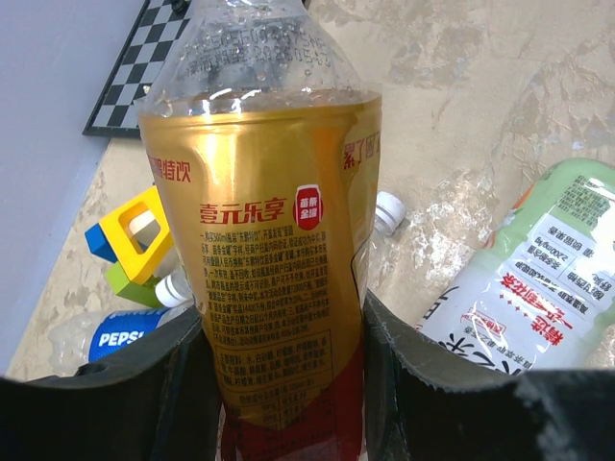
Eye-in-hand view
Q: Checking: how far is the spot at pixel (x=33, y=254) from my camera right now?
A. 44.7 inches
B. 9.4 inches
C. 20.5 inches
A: C
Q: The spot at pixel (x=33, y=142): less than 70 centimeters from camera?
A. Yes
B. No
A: A
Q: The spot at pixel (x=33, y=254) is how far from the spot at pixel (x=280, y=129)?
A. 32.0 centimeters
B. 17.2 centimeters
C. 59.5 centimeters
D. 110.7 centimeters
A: C
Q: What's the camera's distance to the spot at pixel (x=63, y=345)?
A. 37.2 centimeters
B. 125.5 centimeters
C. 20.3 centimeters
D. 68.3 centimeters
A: A
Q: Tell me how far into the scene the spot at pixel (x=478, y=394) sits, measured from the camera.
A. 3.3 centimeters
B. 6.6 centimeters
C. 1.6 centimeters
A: A
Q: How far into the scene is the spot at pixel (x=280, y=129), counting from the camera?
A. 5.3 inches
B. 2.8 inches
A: B
